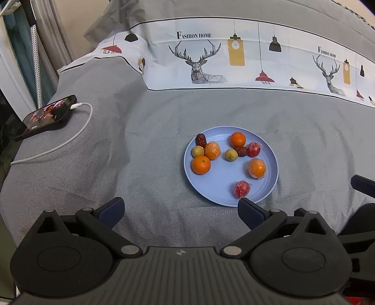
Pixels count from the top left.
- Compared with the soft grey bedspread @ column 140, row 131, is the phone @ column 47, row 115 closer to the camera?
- yep
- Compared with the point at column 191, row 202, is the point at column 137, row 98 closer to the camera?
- nope
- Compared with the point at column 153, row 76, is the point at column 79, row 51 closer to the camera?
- nope
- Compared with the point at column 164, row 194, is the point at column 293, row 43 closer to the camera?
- nope
